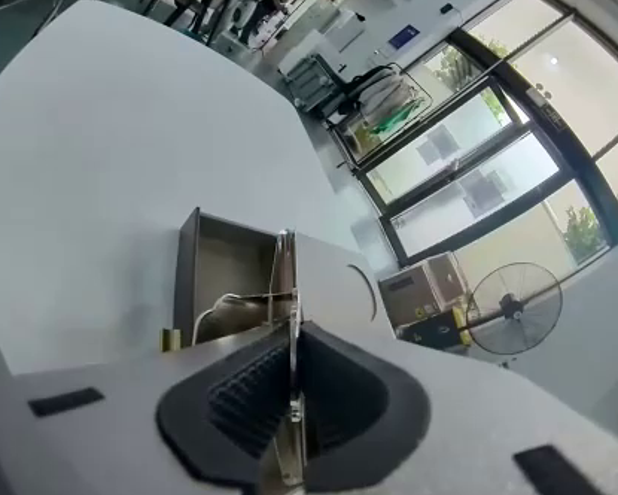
depth from camera for the spot at pixel (389, 115)

250 cm.

The spot at pixel (481, 187) or the spot at pixel (259, 46), farther from camera?

The spot at pixel (259, 46).

What distance is the spot at pixel (341, 18) from the camera at?

263 cm.

Please estimate how far the spot at pixel (364, 30) lies from the spot at pixel (447, 169).

287 cm.

Along the viewing direction, how far away is the spot at pixel (393, 257)?

294 cm.

From where this photo was taken, how far away is the spot at pixel (447, 169)?

256 cm.

please estimate depth for the spot at pixel (364, 30)

277 cm.

